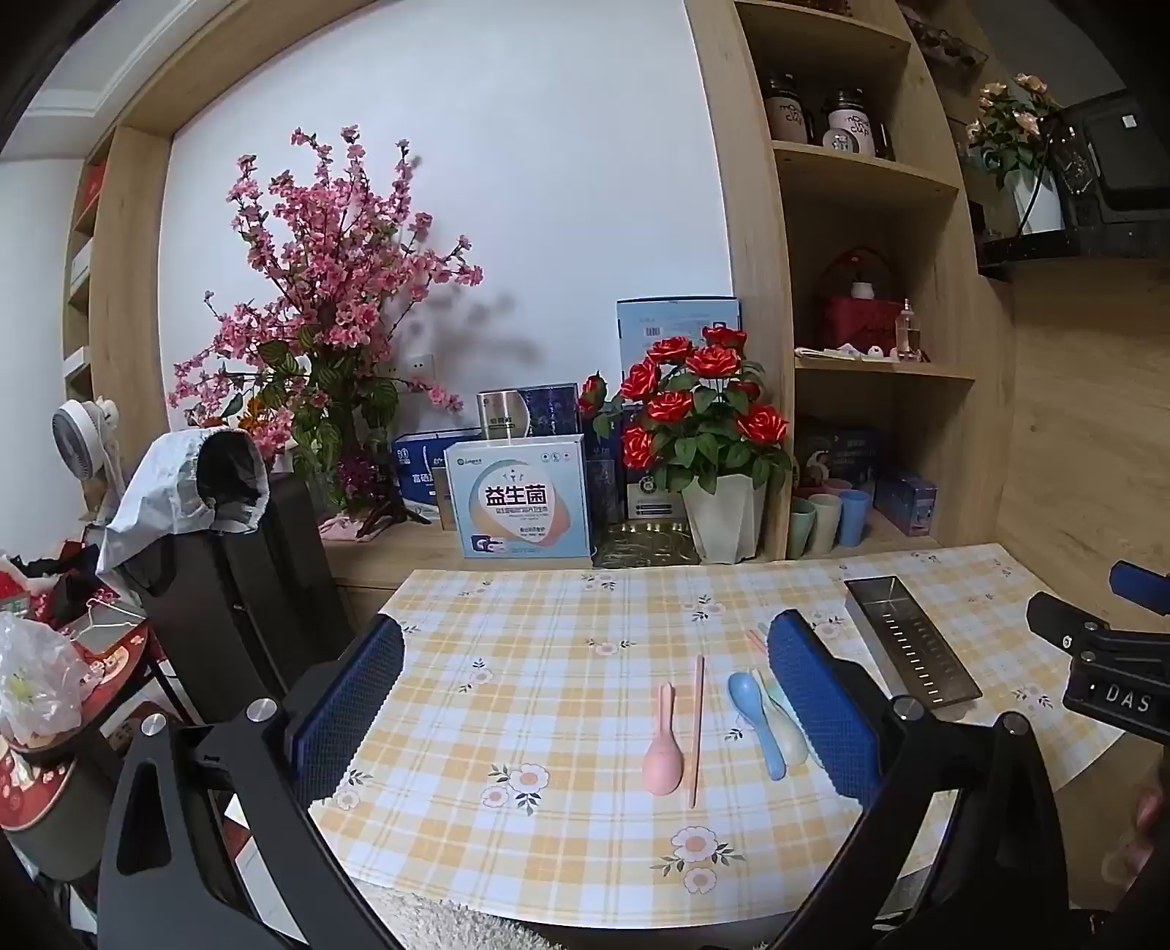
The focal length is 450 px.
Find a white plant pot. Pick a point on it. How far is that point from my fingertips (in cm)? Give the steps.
Where the fingertips would meet: at (581, 603), depth ≈ 13.1 cm
White plant pot: at (725, 519), depth ≈ 74.9 cm
Ahead = object depth - fingertip depth = 74.9 - 13.1 = 61.8 cm
Right of the fingertips ≈ 24.7 cm
Down from the fingertips ≈ 2.2 cm
Total distance = √(ahead² + right² + down²) = √(61.8² + 24.7² + 2.2²) = 66.6 cm
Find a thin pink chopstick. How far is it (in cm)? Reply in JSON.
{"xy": [700, 661], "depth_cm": 51.5}
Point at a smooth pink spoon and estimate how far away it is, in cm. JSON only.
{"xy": [664, 756], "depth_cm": 37.3}
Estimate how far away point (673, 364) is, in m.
0.685
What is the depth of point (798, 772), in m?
0.333
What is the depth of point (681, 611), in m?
0.633
